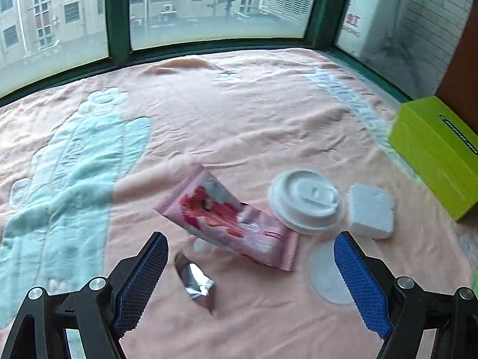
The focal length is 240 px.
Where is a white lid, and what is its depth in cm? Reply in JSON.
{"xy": [303, 198], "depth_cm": 26.0}
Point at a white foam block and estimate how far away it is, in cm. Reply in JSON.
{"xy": [370, 203], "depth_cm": 26.0}
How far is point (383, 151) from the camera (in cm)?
37.5
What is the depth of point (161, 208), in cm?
20.0
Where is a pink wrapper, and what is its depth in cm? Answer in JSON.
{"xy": [200, 205], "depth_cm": 22.0}
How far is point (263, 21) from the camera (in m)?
0.62
